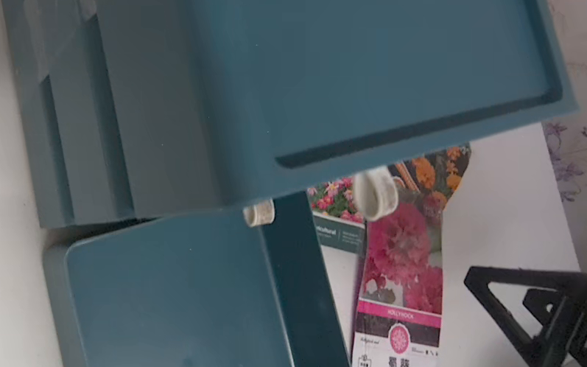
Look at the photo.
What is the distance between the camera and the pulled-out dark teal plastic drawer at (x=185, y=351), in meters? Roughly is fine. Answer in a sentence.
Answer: The distance between the lens and the pulled-out dark teal plastic drawer at (x=185, y=351) is 0.37 m.
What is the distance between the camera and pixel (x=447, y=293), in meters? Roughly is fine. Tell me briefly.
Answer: The distance between the lens and pixel (x=447, y=293) is 0.58 m.
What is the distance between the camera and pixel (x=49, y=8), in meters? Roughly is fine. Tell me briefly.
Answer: The distance between the lens and pixel (x=49, y=8) is 0.22 m.
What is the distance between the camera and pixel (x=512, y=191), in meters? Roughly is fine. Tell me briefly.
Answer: The distance between the lens and pixel (x=512, y=191) is 0.69 m.
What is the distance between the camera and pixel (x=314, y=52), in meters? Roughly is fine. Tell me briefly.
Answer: The distance between the lens and pixel (x=314, y=52) is 0.16 m.
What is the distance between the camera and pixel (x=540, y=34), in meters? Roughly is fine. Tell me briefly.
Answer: The distance between the lens and pixel (x=540, y=34) is 0.25 m.
